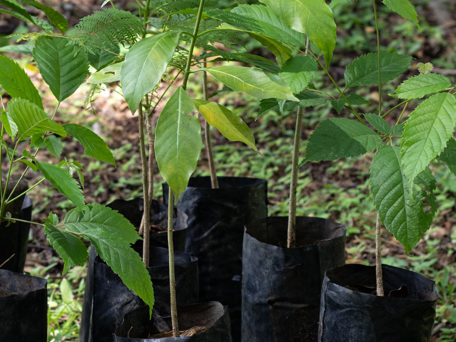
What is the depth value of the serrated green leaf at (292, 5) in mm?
944

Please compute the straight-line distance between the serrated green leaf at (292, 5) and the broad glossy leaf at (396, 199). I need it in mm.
200

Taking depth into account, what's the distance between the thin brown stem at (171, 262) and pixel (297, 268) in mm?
185

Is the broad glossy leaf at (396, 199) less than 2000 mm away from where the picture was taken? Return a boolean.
true

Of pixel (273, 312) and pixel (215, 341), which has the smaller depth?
pixel (215, 341)

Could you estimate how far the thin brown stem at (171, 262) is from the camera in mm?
1045

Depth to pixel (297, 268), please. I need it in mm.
1177

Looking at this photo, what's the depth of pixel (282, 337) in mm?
1190

